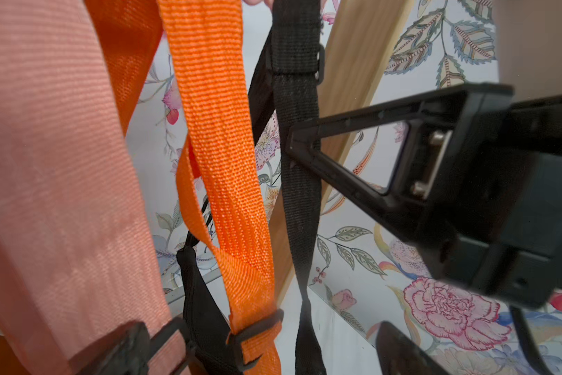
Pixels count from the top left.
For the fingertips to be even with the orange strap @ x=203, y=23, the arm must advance 2.9cm.
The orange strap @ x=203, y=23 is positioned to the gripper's left.
